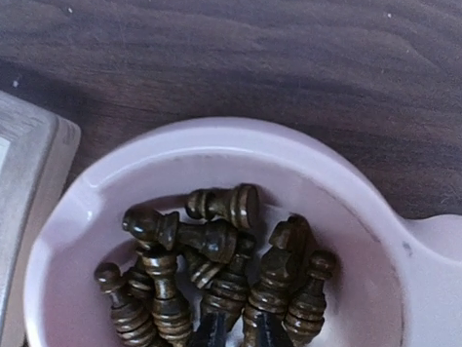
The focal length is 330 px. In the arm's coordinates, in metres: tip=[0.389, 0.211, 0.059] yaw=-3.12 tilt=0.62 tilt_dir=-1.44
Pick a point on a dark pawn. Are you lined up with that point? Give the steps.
Dark pawn: at (237, 206)
Spot straight below the gripper: (244, 310)
Offset right in the image ≈ -0.001 m
Offset up in the image ≈ 0.039 m
Image right, in the arm's axes = (cos(yaw), sin(yaw)) = (cos(-3.12), sin(-3.12)) = (-1.000, -0.022)
Image up, in the arm's axes = (-sin(yaw), cos(yaw)) = (0.022, -1.000)
Move = offset right · image right + offset up · image up = -0.001 · (-1.000, -0.022) + 0.039 · (0.022, -1.000) = (0.002, -0.039) m
New position = tip + move = (0.389, 0.211) + (0.002, -0.039) = (0.391, 0.172) m
Distance to move = √(0.002² + (-0.039)²) = 0.039 m
Lined up (within 0.02 m)? 0.039 ≥ 0.02, so no
